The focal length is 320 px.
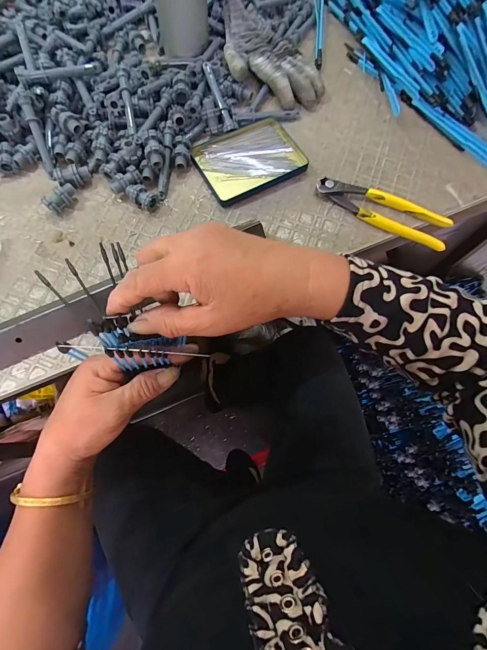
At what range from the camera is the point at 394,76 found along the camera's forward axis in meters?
0.447

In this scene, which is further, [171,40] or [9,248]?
[171,40]

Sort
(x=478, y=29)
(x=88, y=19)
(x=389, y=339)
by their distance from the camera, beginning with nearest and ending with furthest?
1. (x=389, y=339)
2. (x=478, y=29)
3. (x=88, y=19)

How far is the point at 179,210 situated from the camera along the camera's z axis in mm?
397

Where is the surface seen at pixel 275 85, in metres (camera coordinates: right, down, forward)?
(0.043, -0.323, 0.435)

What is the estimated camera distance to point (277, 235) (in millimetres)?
389

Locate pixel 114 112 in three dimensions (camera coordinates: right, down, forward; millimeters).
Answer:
(-158, -261, 396)

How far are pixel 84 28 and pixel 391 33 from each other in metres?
0.439

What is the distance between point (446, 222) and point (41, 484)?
0.484 m

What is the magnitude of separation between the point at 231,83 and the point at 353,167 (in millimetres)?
201

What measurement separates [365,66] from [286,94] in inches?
5.84

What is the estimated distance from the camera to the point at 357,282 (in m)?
0.215

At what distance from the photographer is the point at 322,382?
53.6 centimetres

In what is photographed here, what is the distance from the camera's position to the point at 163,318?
0.214 meters

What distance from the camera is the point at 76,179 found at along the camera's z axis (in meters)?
0.389

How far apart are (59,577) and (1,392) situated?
0.582 ft

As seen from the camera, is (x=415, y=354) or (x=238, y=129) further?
(x=238, y=129)

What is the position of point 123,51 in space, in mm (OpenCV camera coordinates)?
(-176, -402, 474)

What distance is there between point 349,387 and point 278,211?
1.037 feet

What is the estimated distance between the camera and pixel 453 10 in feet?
1.411

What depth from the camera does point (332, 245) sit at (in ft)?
1.262

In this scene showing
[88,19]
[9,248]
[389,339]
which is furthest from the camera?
[88,19]

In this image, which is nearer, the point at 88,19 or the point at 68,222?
the point at 68,222
